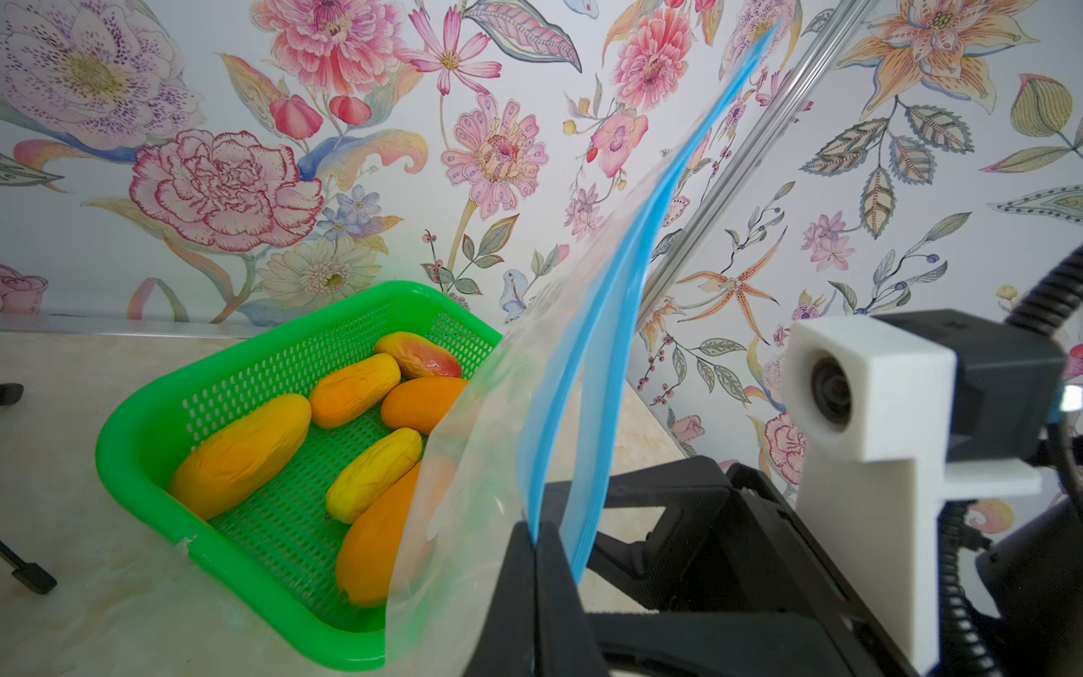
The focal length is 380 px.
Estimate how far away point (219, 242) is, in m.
0.422
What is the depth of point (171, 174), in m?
0.367
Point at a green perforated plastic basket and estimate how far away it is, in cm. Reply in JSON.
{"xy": [268, 546], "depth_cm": 31.6}
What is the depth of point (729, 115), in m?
0.674
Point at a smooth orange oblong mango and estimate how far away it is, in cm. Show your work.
Pixel: (419, 356)
Edge pixels: (380, 339), (449, 376)
Span in pixels = √((449 - 380)² + (376 - 339)²) = 78 px
Physical span ≈ 9.9 cm
Depth = focal length × physical span / span in pixels = 380 × 9.9 / 78 = 48.2 cm
